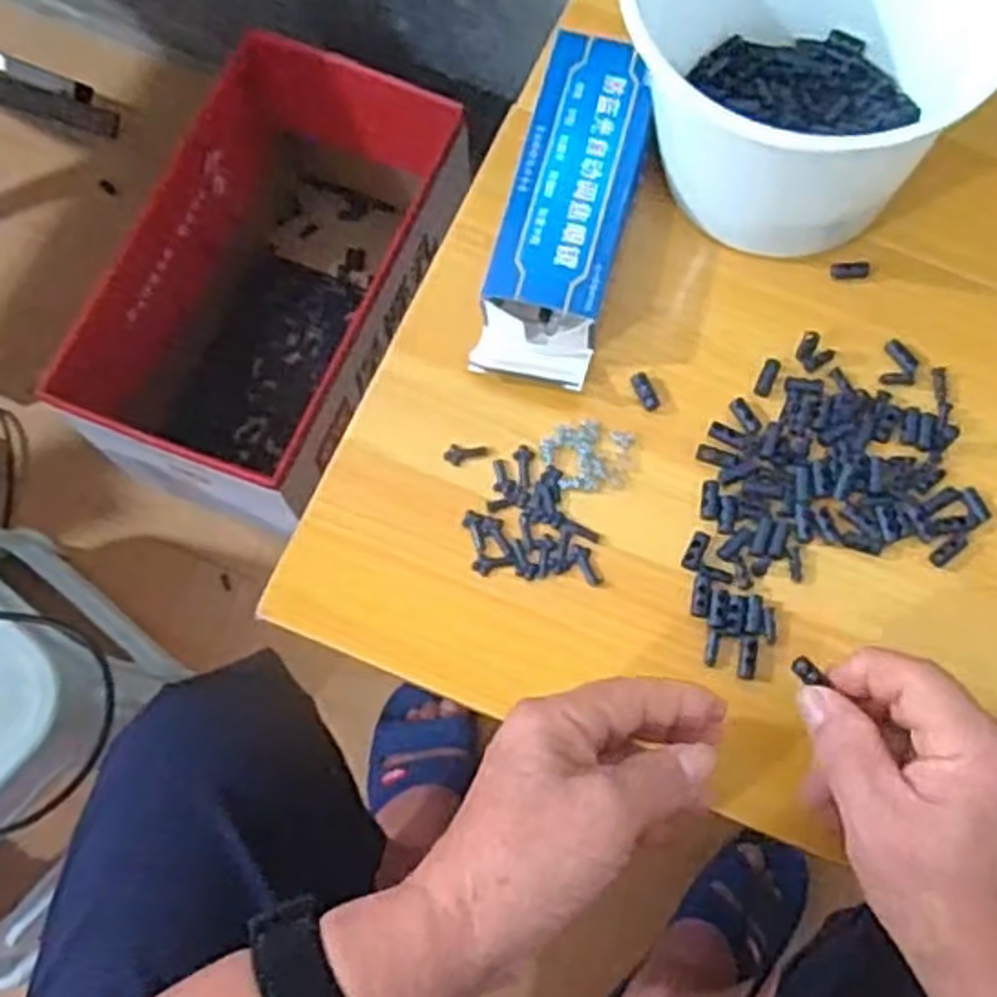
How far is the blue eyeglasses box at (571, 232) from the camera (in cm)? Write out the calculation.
Edge pixels: (612, 38), (520, 378)
Physical span ≈ 17.2 cm
Span in the image = sqrt((612 - 520)^2 + (378 - 38)^2) = 352 px
Focal length ≈ 1030 px
Distance = focal length * physical span / span in the image = 1030 * 17.2 / 352 = 50.3 cm
